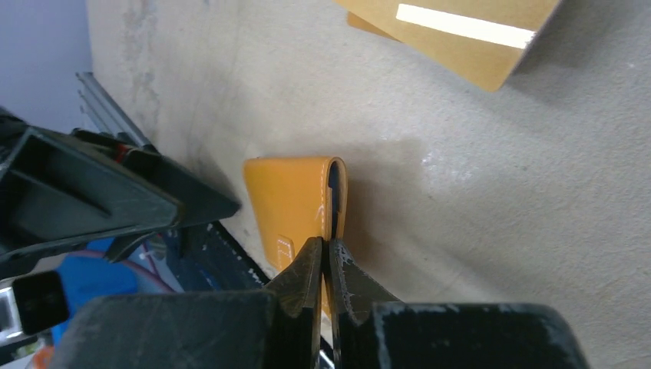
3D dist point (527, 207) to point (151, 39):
14 inches
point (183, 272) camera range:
15 inches
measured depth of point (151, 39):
13 inches
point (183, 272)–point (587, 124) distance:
16 inches
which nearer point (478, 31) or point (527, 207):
Point (478, 31)
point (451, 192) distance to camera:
6 inches
